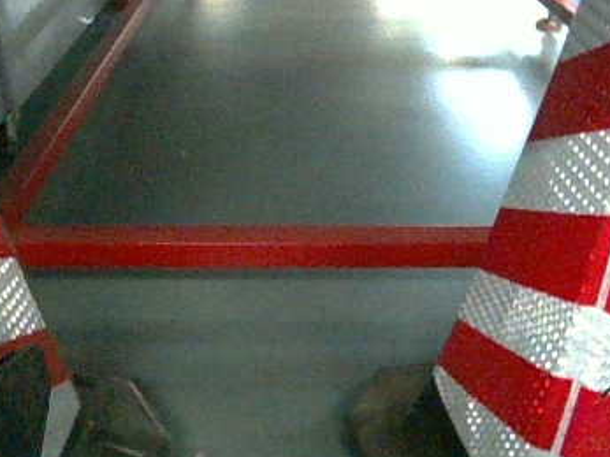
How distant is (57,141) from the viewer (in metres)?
1.119

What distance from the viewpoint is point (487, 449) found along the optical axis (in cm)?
61.9

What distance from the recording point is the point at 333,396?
84.5 cm

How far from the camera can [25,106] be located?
1.429 m

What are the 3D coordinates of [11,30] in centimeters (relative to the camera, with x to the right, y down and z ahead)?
(-54.8, -37.0, 128.9)

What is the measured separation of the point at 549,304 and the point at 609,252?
0.230 feet

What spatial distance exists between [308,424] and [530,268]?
1.161ft

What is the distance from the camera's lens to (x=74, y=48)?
1.746 meters

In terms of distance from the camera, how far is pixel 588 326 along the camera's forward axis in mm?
506

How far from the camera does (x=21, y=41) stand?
134.3 centimetres

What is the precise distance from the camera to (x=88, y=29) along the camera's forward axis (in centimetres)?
186.8

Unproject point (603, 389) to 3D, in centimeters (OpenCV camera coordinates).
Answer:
(21.5, 11.6, 52.4)

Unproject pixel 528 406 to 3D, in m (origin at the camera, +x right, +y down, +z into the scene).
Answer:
(0.172, 0.139, 0.562)

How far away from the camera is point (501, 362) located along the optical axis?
60.0 centimetres

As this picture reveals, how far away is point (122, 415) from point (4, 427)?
2.255ft

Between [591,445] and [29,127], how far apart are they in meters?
1.178
